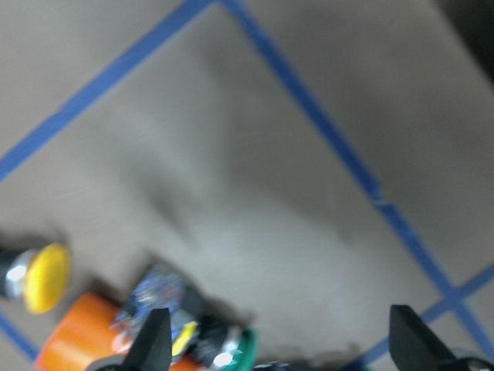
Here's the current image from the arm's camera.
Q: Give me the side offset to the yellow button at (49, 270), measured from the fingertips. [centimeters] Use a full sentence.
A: The off-center distance of the yellow button at (49, 270) from the gripper centerline is 12.6 cm to the left.
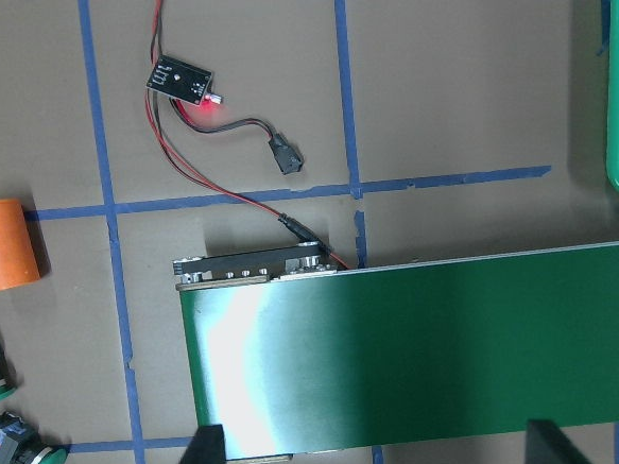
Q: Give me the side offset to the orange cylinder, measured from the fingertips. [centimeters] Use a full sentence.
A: The off-center distance of the orange cylinder from the gripper centerline is 30.6 cm to the left.
